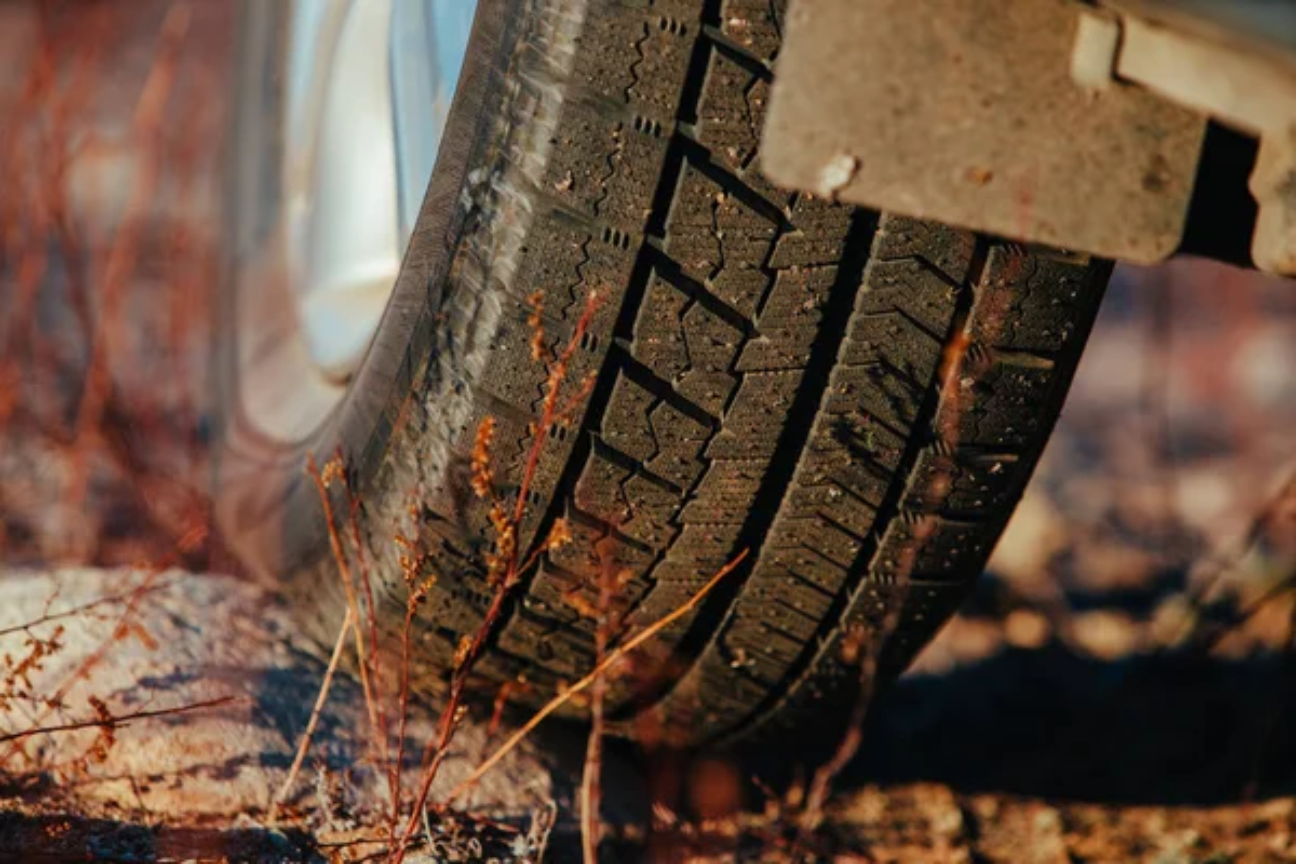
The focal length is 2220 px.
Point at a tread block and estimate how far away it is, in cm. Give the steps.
Position in the image: (720, 240)
Opposite edges: (685, 165), (757, 305)
Size in pixels = √((757 − 685)² + (305 − 165)²) = 157 px
Physical size ≈ 3.8 cm
Depth = focal length × physical size / size in pixels = 2220 × 3.8 / 157 = 53.7 cm
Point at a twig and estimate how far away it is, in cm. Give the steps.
Position in the image: (592, 679)
Opposite edges: (446, 798), (746, 554)
Size in pixels = √((746 − 446)² + (798 − 554)²) = 387 px
Physical size ≈ 10.4 cm
Depth = focal length × physical size / size in pixels = 2220 × 10.4 / 387 = 59.7 cm
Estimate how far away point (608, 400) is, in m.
0.561
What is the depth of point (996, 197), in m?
0.490
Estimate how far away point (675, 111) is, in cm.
52.7
